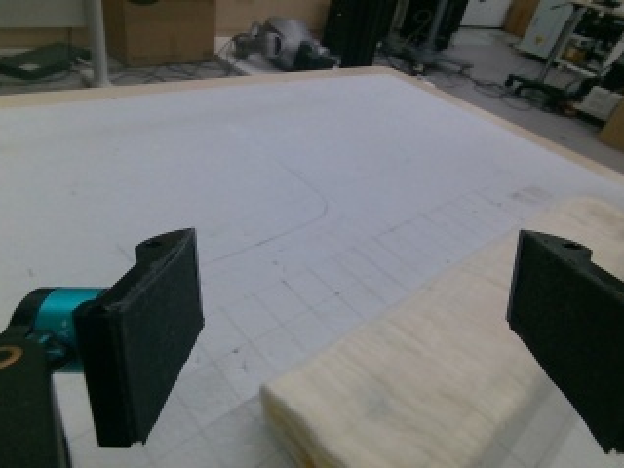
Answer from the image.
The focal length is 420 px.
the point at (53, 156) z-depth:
11.4 inches
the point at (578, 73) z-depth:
134.1 inches
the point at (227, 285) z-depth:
8.9 inches
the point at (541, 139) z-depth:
21.9 inches
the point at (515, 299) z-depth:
3.9 inches
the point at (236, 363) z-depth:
7.5 inches
